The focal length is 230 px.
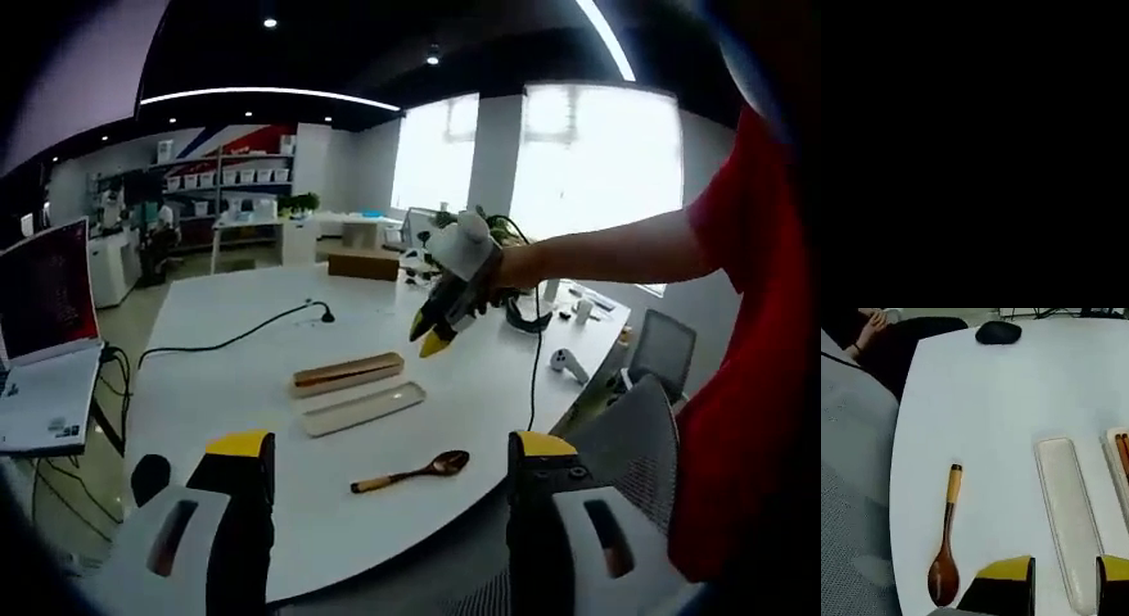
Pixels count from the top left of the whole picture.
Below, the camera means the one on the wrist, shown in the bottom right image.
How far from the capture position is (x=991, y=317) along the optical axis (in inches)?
76.12

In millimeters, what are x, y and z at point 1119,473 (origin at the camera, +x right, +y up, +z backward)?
(187, -17, -261)

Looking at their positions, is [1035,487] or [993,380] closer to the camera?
[1035,487]

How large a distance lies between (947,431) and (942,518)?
0.439 feet

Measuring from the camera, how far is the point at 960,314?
2.069 m

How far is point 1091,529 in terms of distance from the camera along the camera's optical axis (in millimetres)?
247

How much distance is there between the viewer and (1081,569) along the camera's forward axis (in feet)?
0.753

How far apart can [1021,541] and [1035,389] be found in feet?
0.798

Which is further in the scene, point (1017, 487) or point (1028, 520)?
point (1017, 487)

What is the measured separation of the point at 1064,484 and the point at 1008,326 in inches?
14.10

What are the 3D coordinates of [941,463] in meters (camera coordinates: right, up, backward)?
(-0.050, -0.002, -0.338)

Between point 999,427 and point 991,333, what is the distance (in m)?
0.233

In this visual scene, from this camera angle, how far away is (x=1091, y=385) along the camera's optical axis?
0.348m

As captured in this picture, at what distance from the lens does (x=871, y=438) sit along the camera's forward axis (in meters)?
0.370

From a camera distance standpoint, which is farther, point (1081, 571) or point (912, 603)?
point (912, 603)

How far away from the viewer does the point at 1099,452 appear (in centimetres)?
28.9

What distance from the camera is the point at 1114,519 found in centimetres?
24.4
